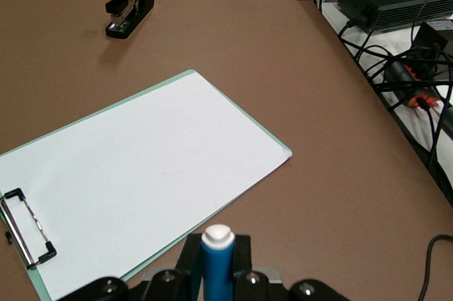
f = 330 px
how far the clipboard at (117, 184) from the blue marker at (218, 237)
Use a full sentence.
distance from the clipboard at (117, 184) to the blue marker at (218, 237) is roughly 10.5 inches
Give me the width of the clipboard, please. Use a full sentence.
The estimated width of the clipboard is 11.9 inches.
What is the distance between the camera and the blue marker? Use a full sentence.
The distance between the lens and the blue marker is 5.5 inches.
For this image, determine the depth of the clipboard. Use a full sentence.
From the viewpoint of this photo, the clipboard is 14.6 inches away.
